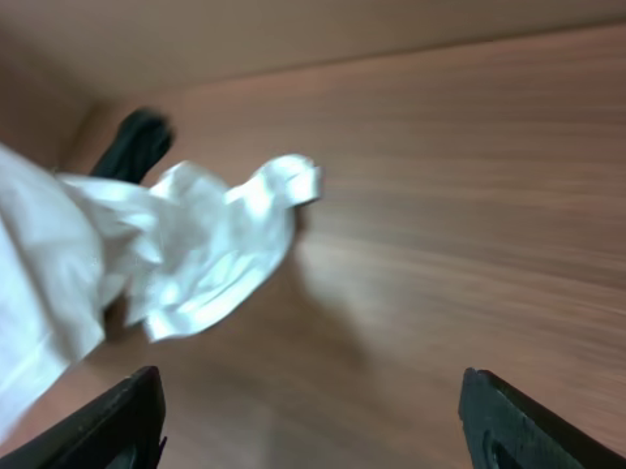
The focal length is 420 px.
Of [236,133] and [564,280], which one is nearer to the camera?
[564,280]

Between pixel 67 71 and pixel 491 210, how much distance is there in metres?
0.886

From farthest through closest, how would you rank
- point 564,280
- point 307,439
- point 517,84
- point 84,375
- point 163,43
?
point 163,43
point 84,375
point 517,84
point 307,439
point 564,280

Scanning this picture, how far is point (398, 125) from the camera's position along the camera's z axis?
17.03 inches

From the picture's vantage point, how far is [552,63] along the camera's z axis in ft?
1.201

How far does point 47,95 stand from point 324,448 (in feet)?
3.067

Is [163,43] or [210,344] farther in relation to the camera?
[163,43]

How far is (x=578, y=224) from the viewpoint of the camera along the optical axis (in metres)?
0.298

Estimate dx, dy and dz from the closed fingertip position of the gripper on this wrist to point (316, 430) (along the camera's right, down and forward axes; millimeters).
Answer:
(1, 123, 243)

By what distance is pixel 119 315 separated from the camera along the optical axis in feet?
1.803

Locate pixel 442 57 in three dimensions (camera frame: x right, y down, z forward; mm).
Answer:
(137, -186, 439)

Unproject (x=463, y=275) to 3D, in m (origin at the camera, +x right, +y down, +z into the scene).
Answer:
(0.118, 0.032, 0.328)

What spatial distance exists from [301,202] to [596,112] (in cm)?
27.8

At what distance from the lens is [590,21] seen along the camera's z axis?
0.357m

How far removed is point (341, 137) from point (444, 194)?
0.151 metres

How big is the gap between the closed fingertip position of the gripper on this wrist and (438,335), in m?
0.246

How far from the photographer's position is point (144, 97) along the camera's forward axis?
2.690 feet

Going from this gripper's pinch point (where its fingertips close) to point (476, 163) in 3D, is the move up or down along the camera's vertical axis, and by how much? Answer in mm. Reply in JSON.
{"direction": "up", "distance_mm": 96}

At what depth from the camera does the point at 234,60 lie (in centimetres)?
61.6

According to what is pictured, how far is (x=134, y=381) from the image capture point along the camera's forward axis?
0.082 metres

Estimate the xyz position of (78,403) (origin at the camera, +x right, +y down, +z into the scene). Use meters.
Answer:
(-0.284, 0.205, 0.517)

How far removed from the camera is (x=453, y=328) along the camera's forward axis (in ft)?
1.032

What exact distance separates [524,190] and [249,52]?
0.419 meters

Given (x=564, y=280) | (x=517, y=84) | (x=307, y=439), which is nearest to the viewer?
(x=564, y=280)

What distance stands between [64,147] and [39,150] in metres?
0.047

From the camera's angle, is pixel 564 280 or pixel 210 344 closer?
pixel 564 280

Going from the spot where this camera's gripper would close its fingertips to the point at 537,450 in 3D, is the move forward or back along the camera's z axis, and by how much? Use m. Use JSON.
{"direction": "back", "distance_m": 0.030}
